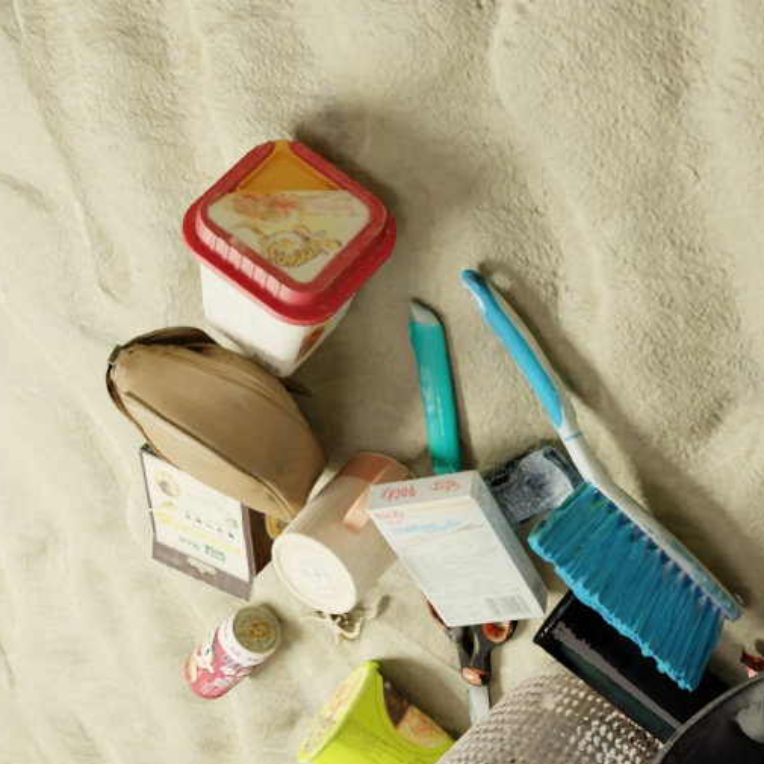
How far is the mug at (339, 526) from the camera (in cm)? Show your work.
Opposite edges: (403, 464), (297, 598)
Physical size across the view: about 13.1 cm
Apparent size = sqrt((403 - 297)^2 + (598 - 464)^2) = 171 px
Focal length: about 1390 px
Distance from the camera = focal length * physical size / apparent size = 1390 * 13.1 / 171 = 106.5 cm
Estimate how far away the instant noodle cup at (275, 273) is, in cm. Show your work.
Opposite edges: (339, 168), (215, 330)
Physical size across the view: about 13.7 cm
Apparent size = sqrt((339 - 215)^2 + (330 - 168)^2) = 204 px
Distance from the camera = focal length * physical size / apparent size = 1390 * 13.7 / 204 = 93.3 cm
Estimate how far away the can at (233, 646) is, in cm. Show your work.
Opposite edges: (189, 687), (277, 614)
Physical size across the view: about 11.0 cm
Apparent size = sqrt((277 - 189)^2 + (687 - 614)^2) = 114 px
Distance from the camera = focal length * physical size / apparent size = 1390 * 11.0 / 114 = 134.1 cm
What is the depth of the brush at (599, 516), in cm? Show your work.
Opposite edges: (461, 272), (726, 623)
Physical size across the view: about 29.9 cm
Apparent size = sqrt((726 - 461)^2 + (623 - 272)^2) = 440 px
Distance from the camera = focal length * physical size / apparent size = 1390 * 29.9 / 440 = 94.5 cm
